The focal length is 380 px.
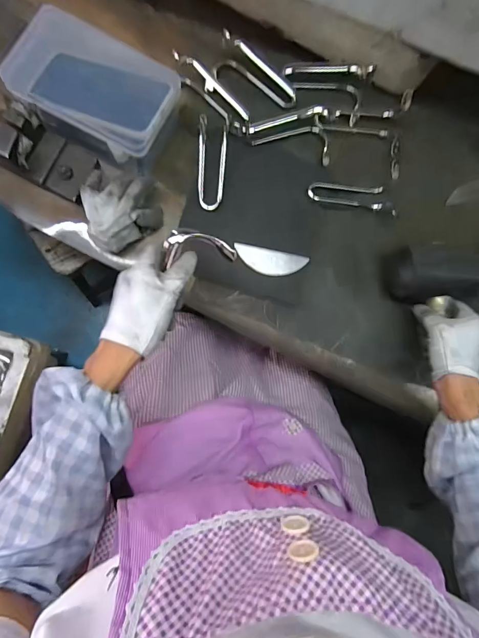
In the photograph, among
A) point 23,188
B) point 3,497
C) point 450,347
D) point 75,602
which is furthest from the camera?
point 23,188

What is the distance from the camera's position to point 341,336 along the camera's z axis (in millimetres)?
531

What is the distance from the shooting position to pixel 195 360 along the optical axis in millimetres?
613

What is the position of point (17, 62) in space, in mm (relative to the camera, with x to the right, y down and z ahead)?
(-250, -289, 426)

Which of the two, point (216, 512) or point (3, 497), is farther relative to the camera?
point (3, 497)

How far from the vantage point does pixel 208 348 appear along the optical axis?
0.65m

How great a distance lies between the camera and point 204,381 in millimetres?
579

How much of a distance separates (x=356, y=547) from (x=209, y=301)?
13.01 inches

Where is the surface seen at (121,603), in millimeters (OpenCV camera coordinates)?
(-67, 162, 215)

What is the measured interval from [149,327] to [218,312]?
0.17m

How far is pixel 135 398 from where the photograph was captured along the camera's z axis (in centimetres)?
54.6

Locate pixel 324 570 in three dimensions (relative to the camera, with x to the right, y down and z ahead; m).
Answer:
(0.049, 0.147, 0.221)

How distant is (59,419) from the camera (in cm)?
34.1

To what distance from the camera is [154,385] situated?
1.870 ft

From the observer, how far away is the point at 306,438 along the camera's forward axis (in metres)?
0.48

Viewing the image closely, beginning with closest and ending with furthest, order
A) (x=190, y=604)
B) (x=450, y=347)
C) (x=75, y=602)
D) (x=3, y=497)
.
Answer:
1. (x=190, y=604)
2. (x=75, y=602)
3. (x=3, y=497)
4. (x=450, y=347)

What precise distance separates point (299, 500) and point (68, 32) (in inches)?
22.25

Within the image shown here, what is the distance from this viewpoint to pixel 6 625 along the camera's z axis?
0.26 metres

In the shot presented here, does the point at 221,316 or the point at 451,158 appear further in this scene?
the point at 451,158

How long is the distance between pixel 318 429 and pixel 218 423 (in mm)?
183

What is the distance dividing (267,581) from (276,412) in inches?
10.42

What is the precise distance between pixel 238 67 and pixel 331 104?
0.14m
